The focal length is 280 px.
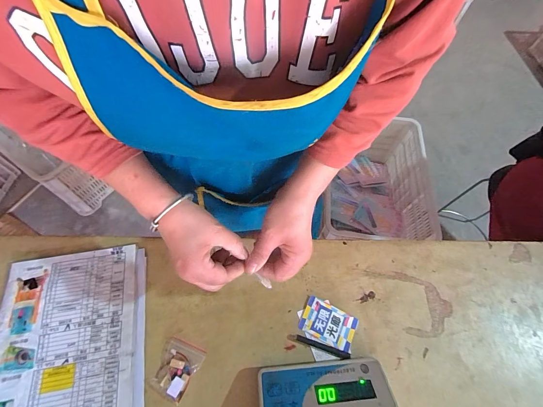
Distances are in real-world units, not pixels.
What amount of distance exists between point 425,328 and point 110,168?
1.763 feet

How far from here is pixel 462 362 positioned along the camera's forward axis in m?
0.457

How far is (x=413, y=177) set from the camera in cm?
124.8

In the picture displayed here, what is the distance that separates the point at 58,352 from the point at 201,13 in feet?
1.740

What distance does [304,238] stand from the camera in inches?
13.65

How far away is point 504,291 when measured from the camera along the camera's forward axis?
1.682 feet

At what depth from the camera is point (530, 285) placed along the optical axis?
1.714ft

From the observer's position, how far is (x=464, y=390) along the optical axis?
1.429 feet

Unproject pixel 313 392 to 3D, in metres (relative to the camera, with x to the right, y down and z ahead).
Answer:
(0.059, 0.265, 0.390)

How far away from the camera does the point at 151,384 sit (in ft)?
1.374

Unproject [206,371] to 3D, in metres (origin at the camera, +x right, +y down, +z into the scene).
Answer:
(-0.101, 0.261, 0.432)

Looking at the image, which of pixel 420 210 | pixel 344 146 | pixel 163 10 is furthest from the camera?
pixel 420 210

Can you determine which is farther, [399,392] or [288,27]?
[399,392]

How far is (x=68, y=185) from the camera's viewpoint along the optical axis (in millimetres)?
1165

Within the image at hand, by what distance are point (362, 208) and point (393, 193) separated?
10.53 inches

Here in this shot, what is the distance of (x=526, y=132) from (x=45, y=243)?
237.6cm

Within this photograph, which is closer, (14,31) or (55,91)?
(14,31)

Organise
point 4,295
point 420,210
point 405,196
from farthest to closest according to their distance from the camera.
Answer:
point 405,196 > point 420,210 > point 4,295

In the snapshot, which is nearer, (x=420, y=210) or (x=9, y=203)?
(x=420, y=210)

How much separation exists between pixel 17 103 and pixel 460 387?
0.683 meters

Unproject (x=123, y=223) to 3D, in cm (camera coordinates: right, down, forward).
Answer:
(-68.8, 9.3, 129.3)

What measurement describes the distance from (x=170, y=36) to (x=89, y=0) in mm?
40

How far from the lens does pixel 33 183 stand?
1427 mm
